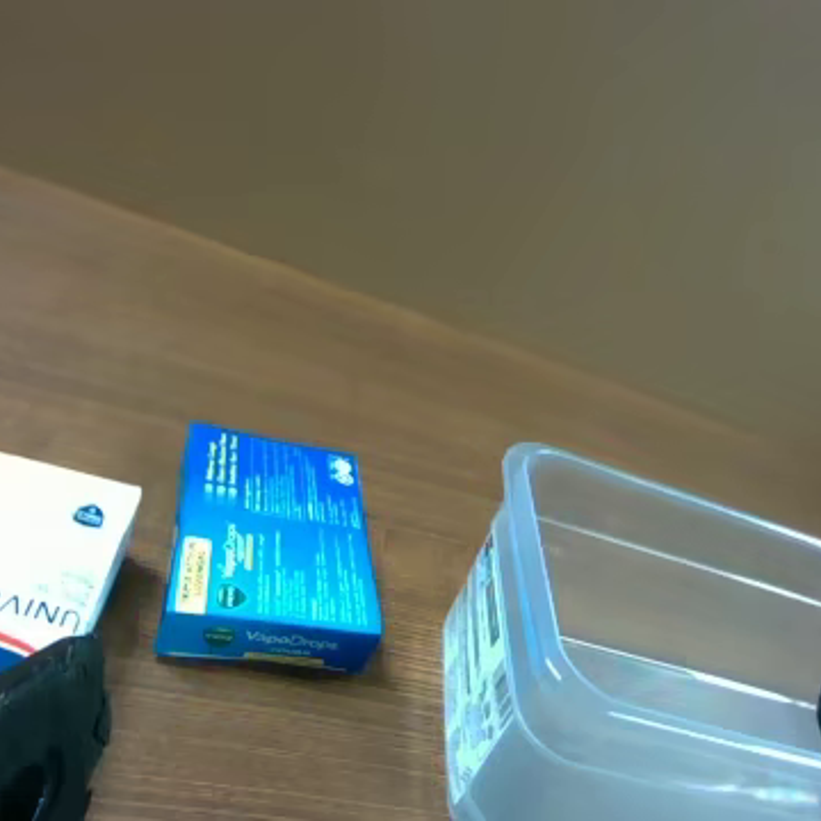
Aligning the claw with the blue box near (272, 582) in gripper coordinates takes 8 cm to the left and 11 cm down.
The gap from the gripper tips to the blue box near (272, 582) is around 20 cm.
